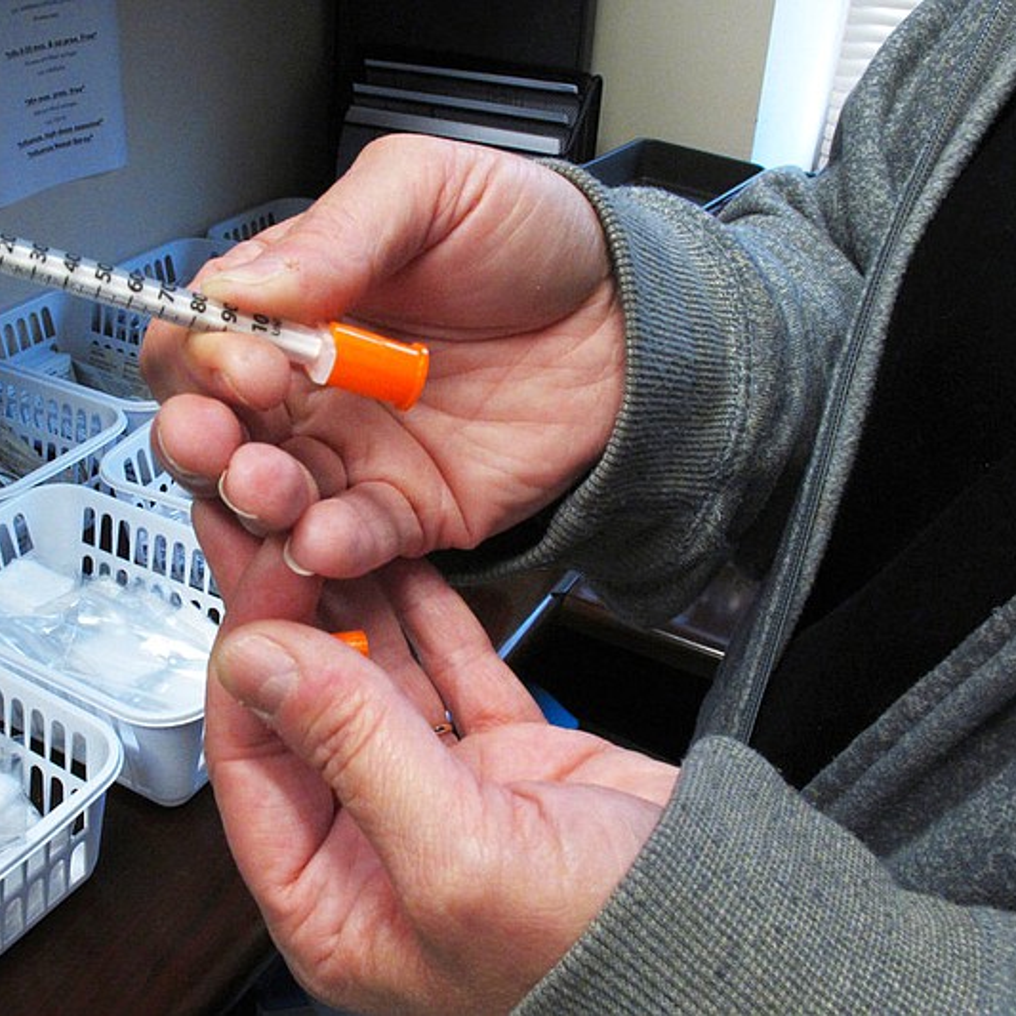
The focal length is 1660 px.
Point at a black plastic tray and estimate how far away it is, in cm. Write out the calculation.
Location: (673, 170)
Opposite edges: (586, 162), (751, 178)
Size in the image = √((751 − 586)² + (178 − 162)²) = 166 px
Real size ≈ 12.9 cm
Distance = focal length × real size / size in the image = 1660 × 12.9 / 166 = 129.0 cm
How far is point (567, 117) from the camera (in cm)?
121.6
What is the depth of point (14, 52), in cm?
104.8
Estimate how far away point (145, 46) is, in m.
1.156
